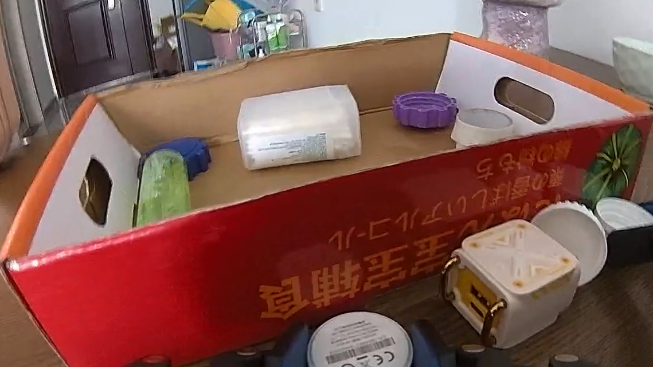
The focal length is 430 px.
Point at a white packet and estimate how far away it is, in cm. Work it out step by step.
Position in the image: (299, 126)
Edges: (238, 134), (359, 119)
Span in the image = sqrt((359 - 238)^2 + (134 - 119)^2) = 122 px
Actual span ≈ 8.4 cm
Distance = focal length * actual span / span in the image = 430 * 8.4 / 122 = 29.6 cm
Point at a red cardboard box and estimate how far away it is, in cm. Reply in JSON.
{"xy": [308, 247], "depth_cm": 15.1}
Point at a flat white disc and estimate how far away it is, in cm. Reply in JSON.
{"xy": [359, 352], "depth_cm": 15.2}
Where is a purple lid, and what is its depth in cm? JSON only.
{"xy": [425, 109], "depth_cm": 33.2}
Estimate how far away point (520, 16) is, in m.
0.517
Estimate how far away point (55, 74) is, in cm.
339.9
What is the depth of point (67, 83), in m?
3.506
